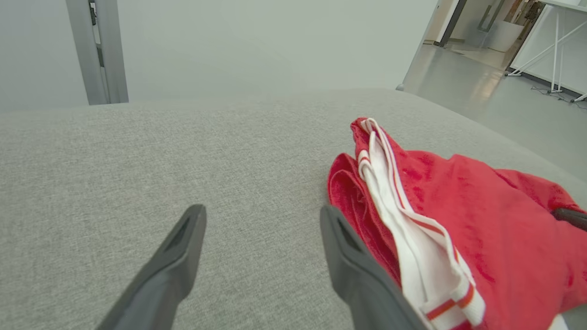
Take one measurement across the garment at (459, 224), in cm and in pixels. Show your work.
Actual size ≈ 16.5 cm
Opposite edges: (355, 122), (554, 317)
Apparent size = √((554 - 355)² + (317 - 122)²) = 279 px
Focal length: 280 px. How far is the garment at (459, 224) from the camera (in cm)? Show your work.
Depth = focal length × actual size / apparent size = 280 × 16.5 / 279 = 16.6 cm
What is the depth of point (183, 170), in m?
0.218
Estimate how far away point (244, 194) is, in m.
0.207
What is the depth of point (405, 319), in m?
0.064
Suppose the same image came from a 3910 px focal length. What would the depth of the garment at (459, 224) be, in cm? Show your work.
Depth = focal length × actual size / apparent size = 3910 × 16.5 / 279 = 231.2 cm
